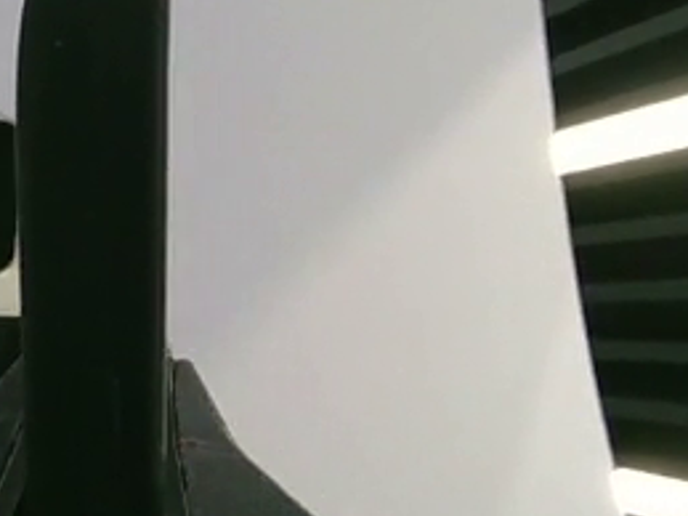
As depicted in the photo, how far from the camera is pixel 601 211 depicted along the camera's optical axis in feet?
9.814

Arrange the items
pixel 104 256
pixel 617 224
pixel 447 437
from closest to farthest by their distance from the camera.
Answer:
pixel 104 256
pixel 447 437
pixel 617 224

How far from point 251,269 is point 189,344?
82 millimetres

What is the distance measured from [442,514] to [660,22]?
1929 mm

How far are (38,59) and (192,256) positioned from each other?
2.580 feet

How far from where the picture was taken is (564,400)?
100.1cm

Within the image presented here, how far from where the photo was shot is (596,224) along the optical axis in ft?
9.822

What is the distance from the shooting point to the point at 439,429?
943 mm

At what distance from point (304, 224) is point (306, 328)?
0.088 m

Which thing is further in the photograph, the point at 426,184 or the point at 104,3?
the point at 426,184

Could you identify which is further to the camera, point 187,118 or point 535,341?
point 535,341

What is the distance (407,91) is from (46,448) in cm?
89.3

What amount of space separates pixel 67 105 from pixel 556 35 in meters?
3.003

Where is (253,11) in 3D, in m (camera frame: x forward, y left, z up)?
(0.893, 0.078, 0.210)

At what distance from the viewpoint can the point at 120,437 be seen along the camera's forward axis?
0.256 ft

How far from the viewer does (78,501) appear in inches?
3.08

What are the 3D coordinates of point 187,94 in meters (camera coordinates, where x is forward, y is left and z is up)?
(0.862, 0.130, 0.136)

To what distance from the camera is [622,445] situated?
3.046 metres

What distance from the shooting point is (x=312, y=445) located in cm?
88.9

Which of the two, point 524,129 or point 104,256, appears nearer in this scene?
point 104,256

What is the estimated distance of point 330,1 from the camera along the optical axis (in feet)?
3.034

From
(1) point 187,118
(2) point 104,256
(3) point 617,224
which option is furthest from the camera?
(3) point 617,224

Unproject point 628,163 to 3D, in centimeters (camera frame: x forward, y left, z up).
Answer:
(284.2, -71.0, 24.1)
